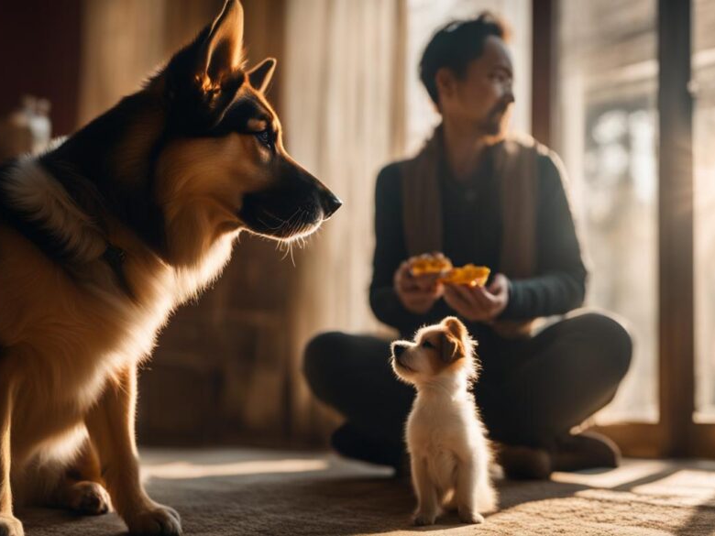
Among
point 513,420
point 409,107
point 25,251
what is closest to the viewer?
point 25,251

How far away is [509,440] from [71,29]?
10.1ft

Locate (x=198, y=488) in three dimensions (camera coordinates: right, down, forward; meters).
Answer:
(-0.39, 0.54, 1.94)

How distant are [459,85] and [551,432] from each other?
97 cm

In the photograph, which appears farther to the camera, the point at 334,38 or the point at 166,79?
the point at 334,38

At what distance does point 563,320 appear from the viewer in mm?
2204

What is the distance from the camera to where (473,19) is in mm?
2271

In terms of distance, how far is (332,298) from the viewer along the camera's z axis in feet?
10.8

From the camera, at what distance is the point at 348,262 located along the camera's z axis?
3.28 m

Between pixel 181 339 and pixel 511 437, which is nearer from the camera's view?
pixel 511 437

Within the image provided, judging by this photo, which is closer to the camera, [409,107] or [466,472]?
[466,472]

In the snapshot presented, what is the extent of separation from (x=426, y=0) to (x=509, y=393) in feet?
6.27

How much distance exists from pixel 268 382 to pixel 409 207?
134 cm

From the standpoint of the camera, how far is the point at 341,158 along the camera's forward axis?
3.29 metres

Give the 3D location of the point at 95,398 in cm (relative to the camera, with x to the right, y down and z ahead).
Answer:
(-48, 24, 147)

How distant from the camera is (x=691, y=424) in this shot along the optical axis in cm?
289

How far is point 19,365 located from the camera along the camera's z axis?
1.32 m

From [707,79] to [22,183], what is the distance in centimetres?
252

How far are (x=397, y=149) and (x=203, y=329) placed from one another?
3.71 ft

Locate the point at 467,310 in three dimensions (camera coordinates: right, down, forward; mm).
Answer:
(259, 99, 1880)

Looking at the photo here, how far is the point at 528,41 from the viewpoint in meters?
3.26

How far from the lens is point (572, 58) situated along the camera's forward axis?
326 centimetres

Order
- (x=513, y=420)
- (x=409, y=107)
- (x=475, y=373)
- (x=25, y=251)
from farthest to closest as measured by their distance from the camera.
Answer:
(x=409, y=107)
(x=513, y=420)
(x=475, y=373)
(x=25, y=251)
